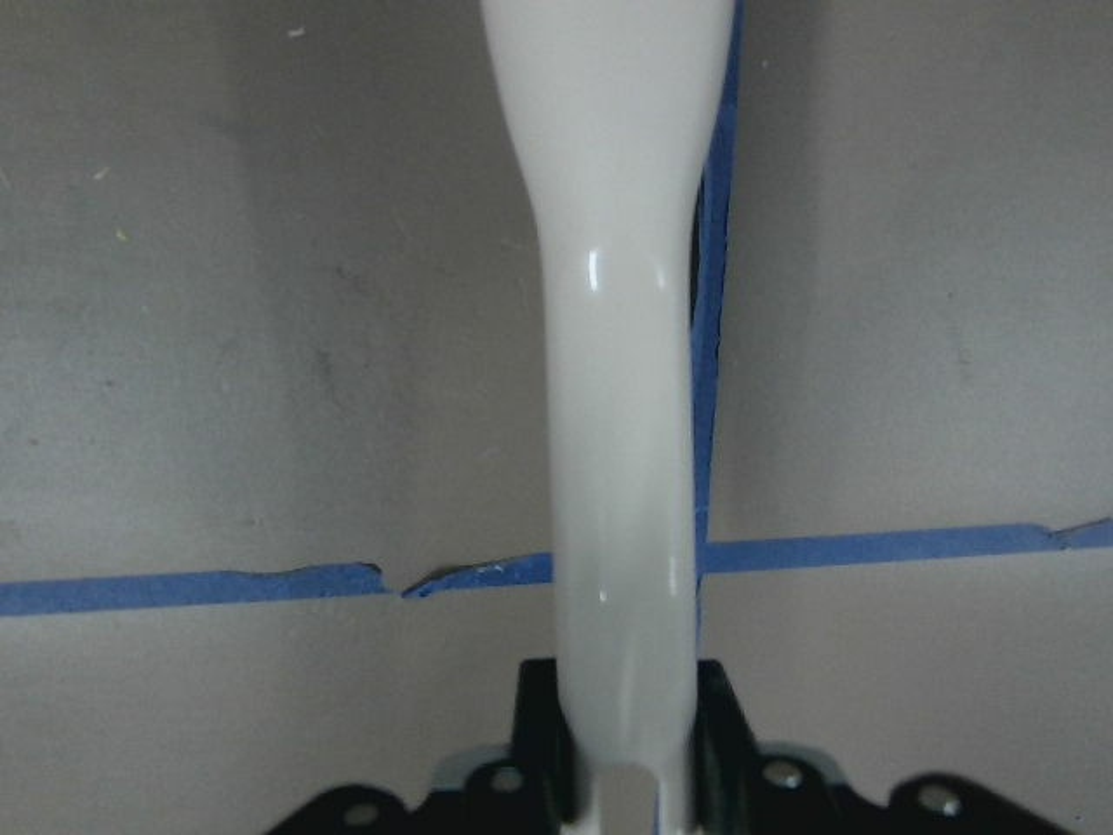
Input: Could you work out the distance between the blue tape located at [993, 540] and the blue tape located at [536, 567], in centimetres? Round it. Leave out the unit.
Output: 13
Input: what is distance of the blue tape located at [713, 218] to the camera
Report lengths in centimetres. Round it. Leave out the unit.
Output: 19
